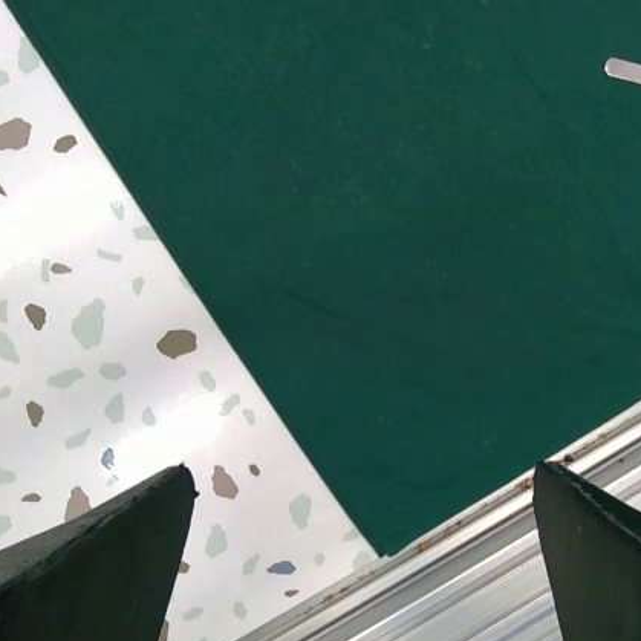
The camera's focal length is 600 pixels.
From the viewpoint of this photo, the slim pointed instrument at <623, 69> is 12.1 inches away.
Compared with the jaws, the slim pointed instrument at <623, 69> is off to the right.
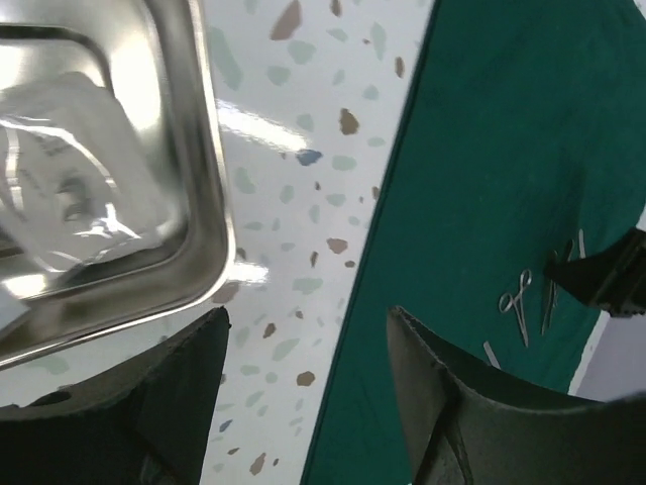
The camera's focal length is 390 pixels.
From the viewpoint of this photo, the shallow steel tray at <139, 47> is 7.3 inches away.
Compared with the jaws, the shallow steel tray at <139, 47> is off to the left.
